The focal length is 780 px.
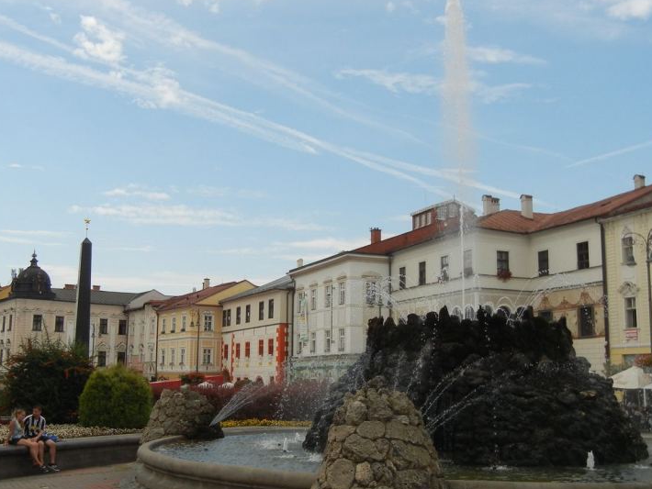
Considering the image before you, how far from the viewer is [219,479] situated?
9.39 metres

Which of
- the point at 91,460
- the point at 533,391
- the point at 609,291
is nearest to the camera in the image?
the point at 533,391

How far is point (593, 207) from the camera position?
1792 inches

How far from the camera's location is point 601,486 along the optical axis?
8303mm

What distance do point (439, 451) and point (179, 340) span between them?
6813 centimetres

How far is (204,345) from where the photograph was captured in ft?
247

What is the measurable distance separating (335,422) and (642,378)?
72.7 feet

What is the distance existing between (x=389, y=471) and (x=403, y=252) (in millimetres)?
46543

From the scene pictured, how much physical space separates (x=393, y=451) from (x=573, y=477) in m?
3.65

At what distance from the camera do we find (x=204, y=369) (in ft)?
247

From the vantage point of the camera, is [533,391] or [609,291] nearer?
[533,391]

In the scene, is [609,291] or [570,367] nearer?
[570,367]

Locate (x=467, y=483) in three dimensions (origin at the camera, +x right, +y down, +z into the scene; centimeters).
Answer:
(153, 259, 840)

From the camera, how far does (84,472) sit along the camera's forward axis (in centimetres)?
1398

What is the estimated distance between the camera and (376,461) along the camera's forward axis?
25.6ft

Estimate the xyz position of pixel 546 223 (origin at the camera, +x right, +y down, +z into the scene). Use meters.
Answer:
(13.25, -1.25, 47.20)

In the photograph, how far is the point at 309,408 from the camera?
88.4ft

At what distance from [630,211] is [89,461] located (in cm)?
3177

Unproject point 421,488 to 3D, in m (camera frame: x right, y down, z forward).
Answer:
(0.97, 2.50, 7.91)

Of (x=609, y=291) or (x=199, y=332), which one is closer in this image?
(x=609, y=291)

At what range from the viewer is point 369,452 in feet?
25.7

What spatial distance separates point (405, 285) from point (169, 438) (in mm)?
39148

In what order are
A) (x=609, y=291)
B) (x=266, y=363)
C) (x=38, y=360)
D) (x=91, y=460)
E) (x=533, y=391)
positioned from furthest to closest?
(x=266, y=363) → (x=609, y=291) → (x=38, y=360) → (x=91, y=460) → (x=533, y=391)
